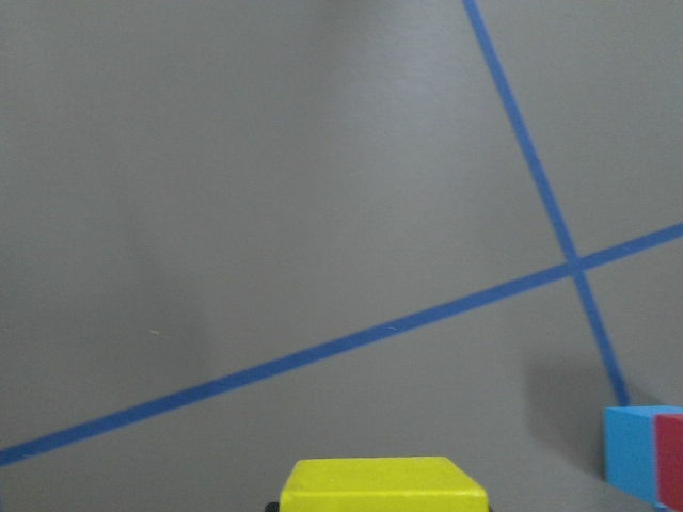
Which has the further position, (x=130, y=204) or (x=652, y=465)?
(x=130, y=204)

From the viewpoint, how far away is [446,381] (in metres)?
0.331

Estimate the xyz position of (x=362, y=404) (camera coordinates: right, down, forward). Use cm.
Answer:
(1.4, 9.6, 32.5)

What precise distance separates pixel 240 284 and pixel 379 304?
0.094m

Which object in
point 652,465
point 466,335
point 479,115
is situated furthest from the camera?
point 479,115

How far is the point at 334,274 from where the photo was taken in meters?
0.336

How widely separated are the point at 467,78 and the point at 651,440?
26.2cm

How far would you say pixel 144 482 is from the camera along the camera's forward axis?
307 millimetres

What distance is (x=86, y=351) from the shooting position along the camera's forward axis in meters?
0.316

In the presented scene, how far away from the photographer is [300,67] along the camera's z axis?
35.5cm

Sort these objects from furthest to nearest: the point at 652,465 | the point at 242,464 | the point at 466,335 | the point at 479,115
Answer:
1. the point at 479,115
2. the point at 466,335
3. the point at 242,464
4. the point at 652,465

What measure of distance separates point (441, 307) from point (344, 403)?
0.300 feet

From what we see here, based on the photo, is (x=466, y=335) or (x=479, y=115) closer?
(x=466, y=335)

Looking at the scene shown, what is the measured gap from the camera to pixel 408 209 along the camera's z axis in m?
0.346

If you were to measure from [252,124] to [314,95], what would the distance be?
0.049m

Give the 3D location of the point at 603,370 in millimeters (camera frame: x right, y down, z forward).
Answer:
(180, 77, 340)

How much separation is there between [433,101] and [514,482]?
0.267 m

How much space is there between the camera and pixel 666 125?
369 millimetres

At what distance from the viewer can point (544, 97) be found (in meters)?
0.366

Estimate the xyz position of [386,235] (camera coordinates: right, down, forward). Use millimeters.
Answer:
(31, -16, 342)

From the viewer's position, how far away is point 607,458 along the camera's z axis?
1.063ft

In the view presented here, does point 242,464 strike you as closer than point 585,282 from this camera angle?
Yes

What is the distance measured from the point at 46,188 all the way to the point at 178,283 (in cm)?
11.0
